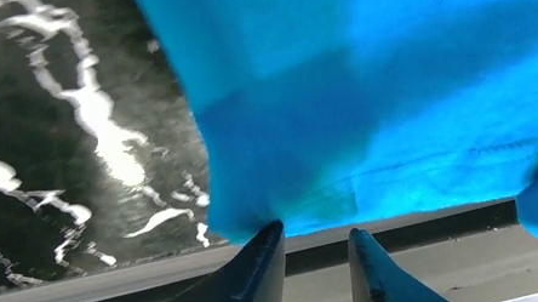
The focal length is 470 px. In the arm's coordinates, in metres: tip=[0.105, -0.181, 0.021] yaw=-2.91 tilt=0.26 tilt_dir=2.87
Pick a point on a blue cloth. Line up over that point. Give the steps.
Blue cloth: pixel (391, 47)
Spot straight below the gripper: (314, 225)
Offset right in the picture ≈ 0.017 m
Offset up in the picture ≈ 0.069 m
Picture right, in the arm's axes = (cos(yaw), sin(yaw)) = (cos(-2.91), sin(-2.91)) = (-0.973, -0.230)
Picture up, in the arm's axes = (-sin(yaw), cos(yaw)) = (0.230, -0.973)
Move = offset right · picture right + offset up · picture up = 0.017 · (-0.973, -0.230) + 0.069 · (0.230, -0.973) = (-0.001, -0.071) m
Target = tip + move = (0.105, -0.181) + (-0.001, -0.071) = (0.104, -0.252) m
Distance to move = √((-0.001)² + (-0.071)²) = 0.071 m
Lined up to begin with (within 0.02 m)? 0.071 ≥ 0.02, so no
